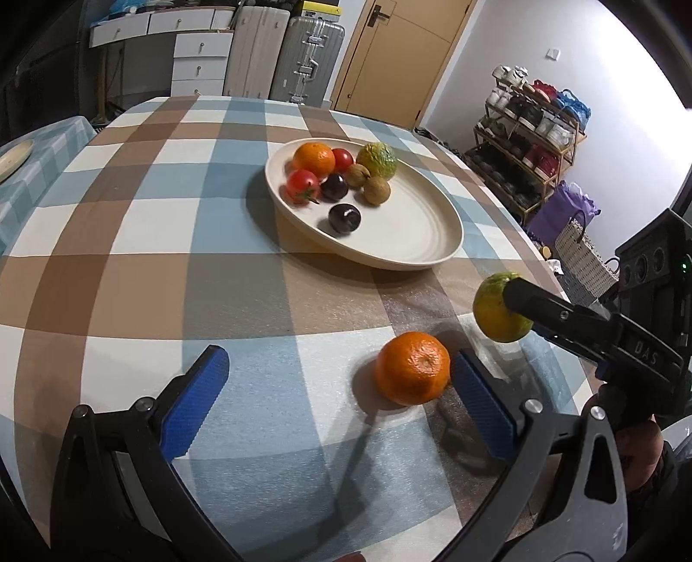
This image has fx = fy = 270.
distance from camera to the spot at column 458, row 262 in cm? Roughly 25 centimetres from the viewpoint.
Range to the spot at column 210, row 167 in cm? That's 23 centimetres.
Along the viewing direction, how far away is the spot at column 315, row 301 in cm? The depth is 17 centimetres.
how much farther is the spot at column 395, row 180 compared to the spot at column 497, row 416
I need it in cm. The spot at column 395, row 180 is 24 centimetres farther back.
